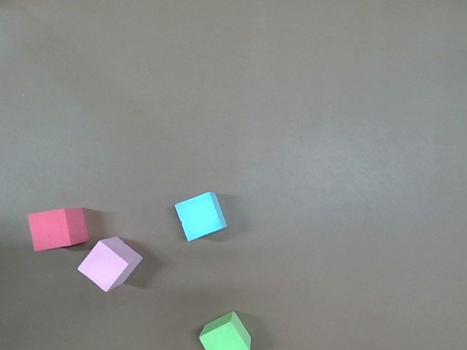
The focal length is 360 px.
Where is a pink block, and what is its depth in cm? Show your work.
Pixel: (111, 261)
Opposite edges: (95, 282), (125, 243)
Span in the image = √((125 - 95)² + (282 - 243)²) = 49 px
True span ≈ 7.9 cm
Depth = focal length · true span / span in the image = 360 · 7.9 / 49 = 58.0 cm
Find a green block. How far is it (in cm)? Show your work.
Pixel: (225, 338)
Opposite edges: (205, 349), (246, 329)
Span in the image = √((246 - 205)² + (349 - 329)²) = 46 px
True span ≈ 7.3 cm
Depth = focal length · true span / span in the image = 360 · 7.3 / 46 = 57.1 cm
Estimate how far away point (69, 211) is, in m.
0.576
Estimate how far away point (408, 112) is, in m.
0.608
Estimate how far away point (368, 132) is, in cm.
61.0
